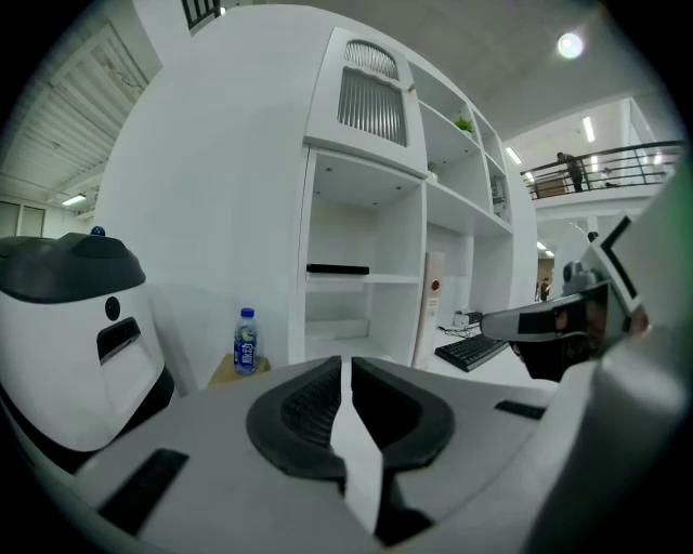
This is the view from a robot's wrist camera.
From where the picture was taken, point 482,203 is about 52.2 cm away.
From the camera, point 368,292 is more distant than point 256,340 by 21.1 cm.
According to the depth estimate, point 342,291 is 63.0 cm from the camera.
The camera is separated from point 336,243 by 59.8 cm.
